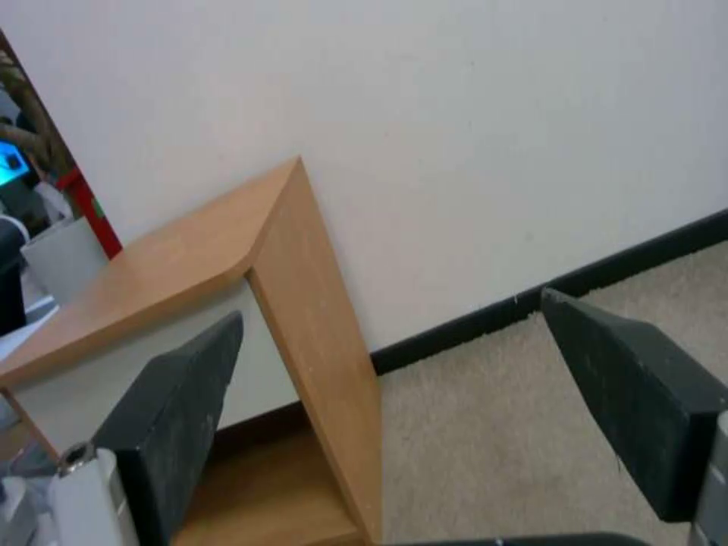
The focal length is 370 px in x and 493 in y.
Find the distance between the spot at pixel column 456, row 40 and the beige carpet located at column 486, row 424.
Around 558 mm
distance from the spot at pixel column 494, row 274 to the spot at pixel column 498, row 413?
Around 248 mm
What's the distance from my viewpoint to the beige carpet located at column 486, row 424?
Around 744 mm
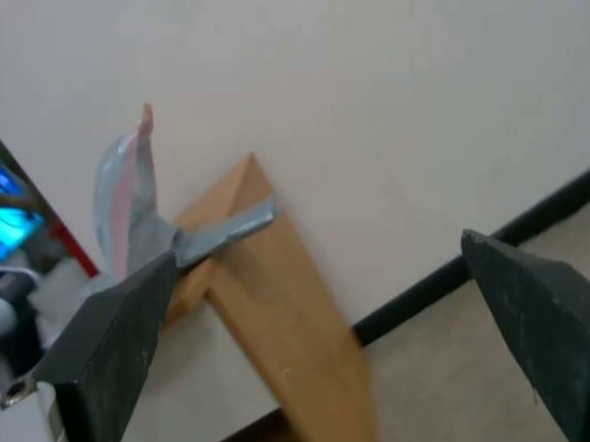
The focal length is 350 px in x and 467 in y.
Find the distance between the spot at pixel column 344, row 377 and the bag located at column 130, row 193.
Around 471 mm
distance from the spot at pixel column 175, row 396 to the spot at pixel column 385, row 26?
Around 579 mm
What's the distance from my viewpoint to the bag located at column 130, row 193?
Around 349 mm
